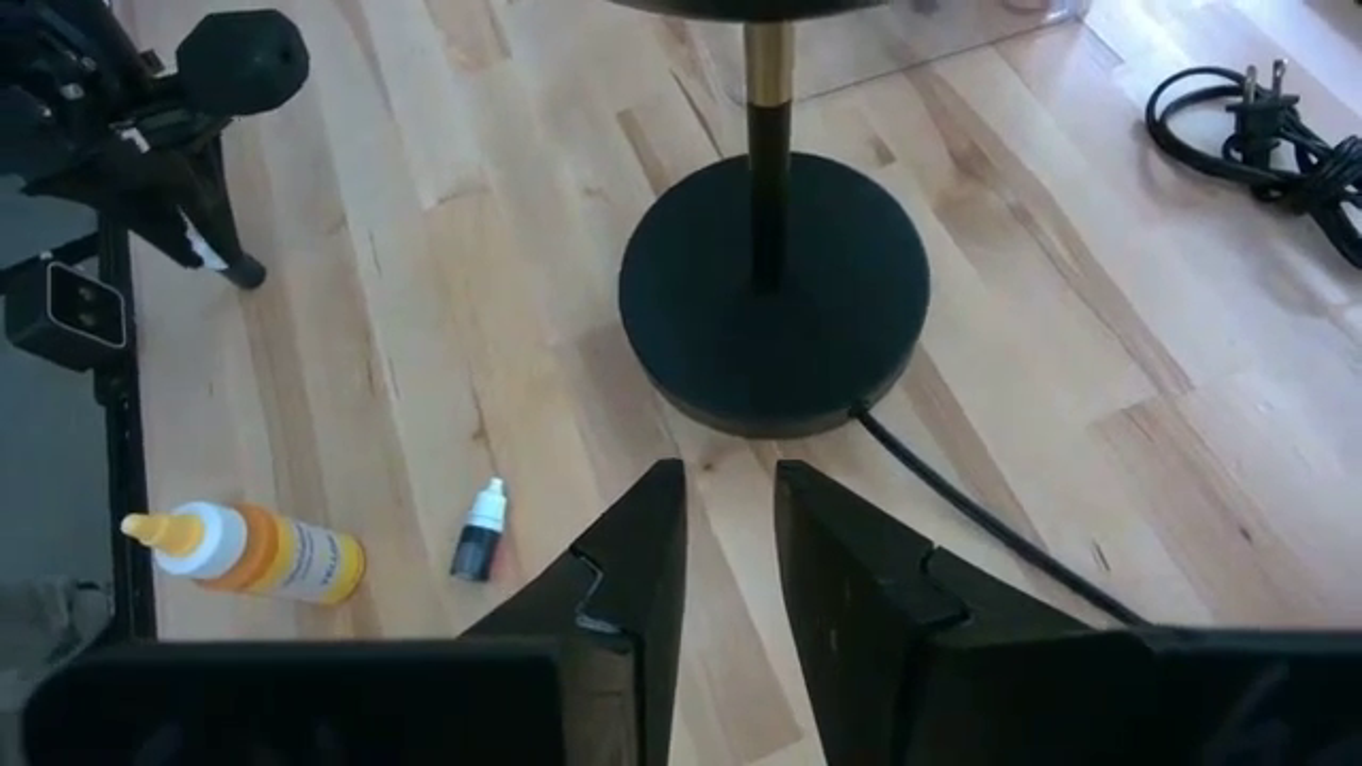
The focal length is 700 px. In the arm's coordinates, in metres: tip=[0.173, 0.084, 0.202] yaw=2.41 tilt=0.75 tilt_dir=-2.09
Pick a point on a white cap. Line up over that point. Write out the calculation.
White cap: at (490, 507)
Where the gripper would land: (797, 596)
Gap right in the picture ≈ -0.140 m
Gap up in the picture ≈ 0.041 m
Picture right, in the arm's axes = (cos(yaw), sin(yaw)) = (cos(2.41), sin(2.41)) = (-0.744, 0.668)
Picture up, in the arm's axes = (-sin(yaw), cos(yaw)) = (-0.668, -0.744)
Move = gap right · picture right + gap up · picture up = -0.140 · (-0.744, 0.668) + 0.041 · (-0.668, -0.744) = (0.077, -0.124) m
Target = tip + move = (0.173, 0.084) + (0.077, -0.124) = (0.250, -0.040) m
Distance to move = √(0.077² + (-0.124)²) = 0.146 m
Lined up before the move (within 0.02 m)? 0.146 ≥ 0.02, so no
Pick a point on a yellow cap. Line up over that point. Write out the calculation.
Yellow cap: at (173, 533)
Where the gripper would land: (797, 596)
Gap right in the picture ≈ -0.214 m
Gap up in the picture ≈ 0.016 m
Picture right, in the arm's axes = (cos(yaw), sin(yaw)) = (cos(2.41), sin(2.41)) = (-0.744, 0.668)
Picture up, in the arm's axes = (-sin(yaw), cos(yaw)) = (-0.668, -0.744)
Move = gap right · picture right + gap up · picture up = -0.214 · (-0.744, 0.668) + 0.016 · (-0.668, -0.744) = (0.149, -0.155) m
Target = tip + move = (0.173, 0.084) + (0.149, -0.155) = (0.322, -0.071) m
Distance to move = √(0.149² + (-0.155)²) = 0.215 m
Lined up before the move (within 0.02 m)? 0.215 ≥ 0.02, so no
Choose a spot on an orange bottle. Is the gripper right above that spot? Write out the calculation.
Orange bottle: at (235, 545)
Where the gripper would land: (797, 596)
Gap right in the picture ≈ -0.206 m
Gap up in the picture ≈ 0.014 m
Picture right, in the arm's axes = (cos(yaw), sin(yaw)) = (cos(2.41), sin(2.41)) = (-0.744, 0.668)
Picture up, in the arm's axes = (-sin(yaw), cos(yaw)) = (-0.668, -0.744)
Move = gap right · picture right + gap up · picture up = -0.206 · (-0.744, 0.668) + 0.014 · (-0.668, -0.744) = (0.144, -0.148) m
Target = tip + move = (0.173, 0.084) + (0.144, -0.148) = (0.317, -0.064) m
Distance to move = √(0.144² + (-0.148)²) = 0.206 m
Lined up (within 0.02 m)? 0.206 ≥ 0.02, so no
